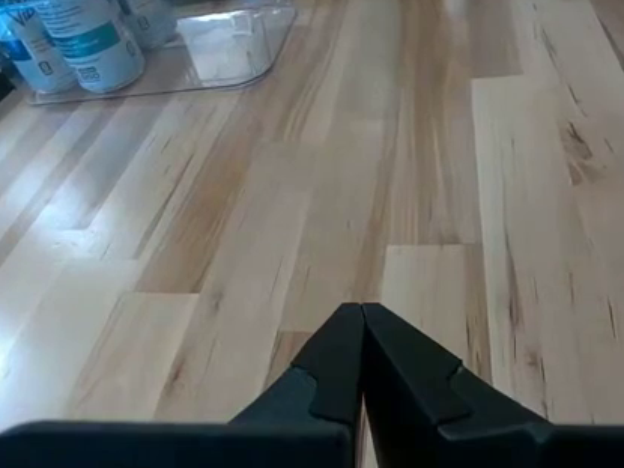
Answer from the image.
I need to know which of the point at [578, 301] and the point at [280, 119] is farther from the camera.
point at [280, 119]
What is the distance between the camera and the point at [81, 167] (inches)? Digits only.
13.3
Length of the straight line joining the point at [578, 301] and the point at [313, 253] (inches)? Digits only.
4.6
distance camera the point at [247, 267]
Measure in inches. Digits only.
9.5
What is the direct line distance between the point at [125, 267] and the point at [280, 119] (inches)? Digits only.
5.5
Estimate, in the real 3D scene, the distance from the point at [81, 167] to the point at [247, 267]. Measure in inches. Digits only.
6.7
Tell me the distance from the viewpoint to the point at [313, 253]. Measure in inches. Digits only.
9.4
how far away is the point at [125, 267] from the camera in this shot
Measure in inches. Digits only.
10.2
